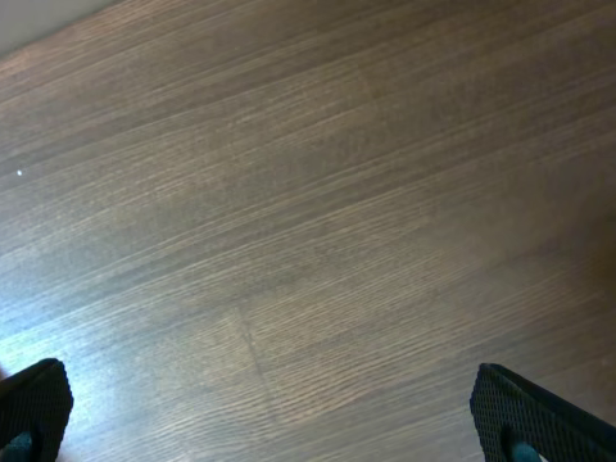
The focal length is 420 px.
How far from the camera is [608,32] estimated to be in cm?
35.7

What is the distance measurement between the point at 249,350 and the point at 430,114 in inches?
9.40

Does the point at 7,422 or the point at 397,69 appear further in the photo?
the point at 397,69

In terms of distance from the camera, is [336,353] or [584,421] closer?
[584,421]

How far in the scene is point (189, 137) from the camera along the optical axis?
0.34 meters

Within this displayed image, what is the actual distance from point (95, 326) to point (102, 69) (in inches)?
8.62

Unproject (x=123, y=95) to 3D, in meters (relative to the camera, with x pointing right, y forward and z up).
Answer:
(-0.158, 0.343, 0.116)

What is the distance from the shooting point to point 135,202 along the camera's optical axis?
33.4 centimetres

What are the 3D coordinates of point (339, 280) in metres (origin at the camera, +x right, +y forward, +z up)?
(0.024, 0.331, -0.039)

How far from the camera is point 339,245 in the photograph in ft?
1.09

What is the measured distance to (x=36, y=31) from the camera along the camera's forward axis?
0.34 meters

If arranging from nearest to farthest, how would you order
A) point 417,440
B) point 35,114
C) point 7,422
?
point 7,422, point 417,440, point 35,114

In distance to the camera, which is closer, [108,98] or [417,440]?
[417,440]

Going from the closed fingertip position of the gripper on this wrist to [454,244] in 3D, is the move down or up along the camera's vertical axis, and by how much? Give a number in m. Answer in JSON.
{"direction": "up", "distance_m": 0.024}

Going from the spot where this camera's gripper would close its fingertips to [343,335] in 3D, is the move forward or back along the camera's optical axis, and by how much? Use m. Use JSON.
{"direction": "forward", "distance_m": 0.232}

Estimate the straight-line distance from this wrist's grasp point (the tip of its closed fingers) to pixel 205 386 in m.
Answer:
0.25

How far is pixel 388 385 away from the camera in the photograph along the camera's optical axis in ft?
1.06

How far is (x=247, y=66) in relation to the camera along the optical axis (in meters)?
0.35

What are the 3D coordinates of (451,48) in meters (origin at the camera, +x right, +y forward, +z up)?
(0.117, 0.353, 0.151)

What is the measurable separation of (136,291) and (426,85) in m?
0.29

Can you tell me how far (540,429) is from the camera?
75 mm

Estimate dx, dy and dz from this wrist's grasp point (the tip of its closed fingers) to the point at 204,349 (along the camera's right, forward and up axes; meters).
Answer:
(-0.073, 0.229, -0.059)

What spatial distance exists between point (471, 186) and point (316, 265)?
13.8 cm

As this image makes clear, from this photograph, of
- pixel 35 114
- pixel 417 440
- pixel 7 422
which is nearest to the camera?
pixel 7 422

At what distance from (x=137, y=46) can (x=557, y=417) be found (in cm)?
38.5

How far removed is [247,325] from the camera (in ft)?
1.07

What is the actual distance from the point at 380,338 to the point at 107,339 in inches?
8.55
